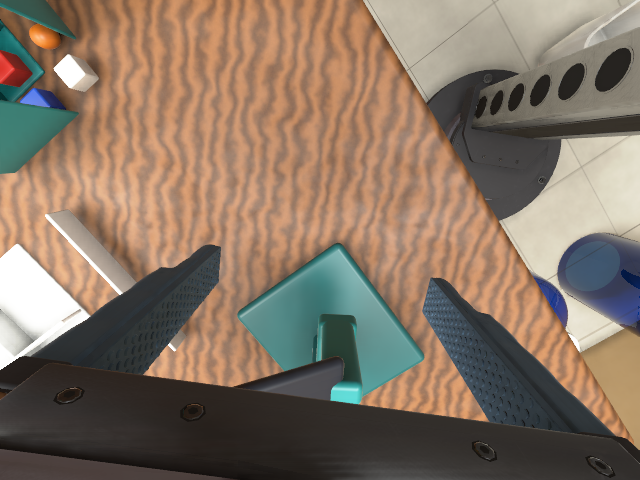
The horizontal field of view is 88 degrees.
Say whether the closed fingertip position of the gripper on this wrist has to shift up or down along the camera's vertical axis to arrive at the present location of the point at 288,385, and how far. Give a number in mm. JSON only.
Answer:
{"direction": "down", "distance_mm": 62}

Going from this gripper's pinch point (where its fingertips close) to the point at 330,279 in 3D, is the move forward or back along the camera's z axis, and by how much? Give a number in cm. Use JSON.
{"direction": "forward", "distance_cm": 16.0}

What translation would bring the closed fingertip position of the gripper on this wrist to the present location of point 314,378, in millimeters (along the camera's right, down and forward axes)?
(-6, 61, 0)

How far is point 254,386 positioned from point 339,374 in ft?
0.187

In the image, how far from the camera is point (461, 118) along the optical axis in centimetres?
98.3

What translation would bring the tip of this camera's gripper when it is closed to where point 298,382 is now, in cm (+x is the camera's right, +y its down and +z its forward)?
(-1.5, 6.1, -0.6)

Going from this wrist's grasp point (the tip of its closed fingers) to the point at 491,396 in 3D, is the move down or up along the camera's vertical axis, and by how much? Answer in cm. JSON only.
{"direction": "down", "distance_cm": 3.4}

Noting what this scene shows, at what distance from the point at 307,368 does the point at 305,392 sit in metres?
0.015

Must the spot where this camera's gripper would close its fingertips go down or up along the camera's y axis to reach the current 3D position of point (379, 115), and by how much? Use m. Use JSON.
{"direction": "up", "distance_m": 0.151}

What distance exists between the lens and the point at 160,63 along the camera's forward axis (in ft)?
1.074

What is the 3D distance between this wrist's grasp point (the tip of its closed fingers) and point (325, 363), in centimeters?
5.4

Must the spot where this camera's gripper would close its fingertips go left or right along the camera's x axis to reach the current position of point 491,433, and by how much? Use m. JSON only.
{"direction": "right", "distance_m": 0.035}

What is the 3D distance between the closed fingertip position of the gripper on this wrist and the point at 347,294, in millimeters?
171

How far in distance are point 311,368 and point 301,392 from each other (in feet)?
0.050

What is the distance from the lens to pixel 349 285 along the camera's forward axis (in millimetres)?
369

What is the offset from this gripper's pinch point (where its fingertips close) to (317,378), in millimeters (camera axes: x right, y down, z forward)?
(-4, 62, 1)

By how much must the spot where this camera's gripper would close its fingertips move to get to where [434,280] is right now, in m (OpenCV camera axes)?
(0.066, 0.000, -0.007)

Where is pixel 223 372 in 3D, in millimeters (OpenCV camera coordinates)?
(-121, 166, 418)

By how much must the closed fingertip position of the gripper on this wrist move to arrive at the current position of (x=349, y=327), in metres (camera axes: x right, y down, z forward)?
(0.023, 0.051, 0.079)

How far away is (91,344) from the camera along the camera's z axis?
0.314 ft
